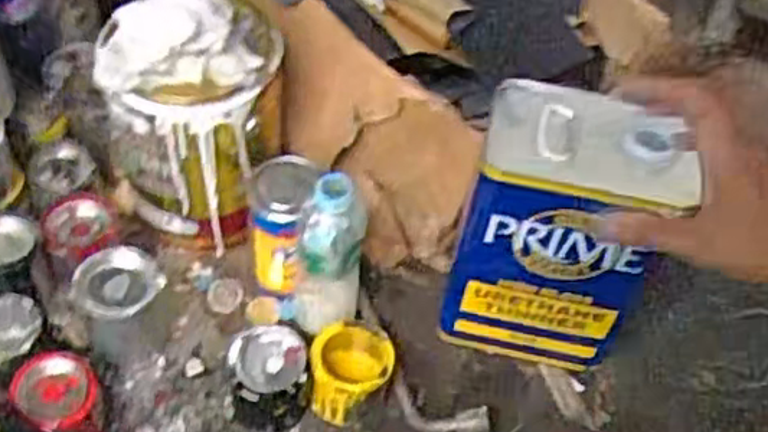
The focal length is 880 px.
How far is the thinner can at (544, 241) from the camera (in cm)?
77.6
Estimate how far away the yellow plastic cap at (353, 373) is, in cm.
82.5
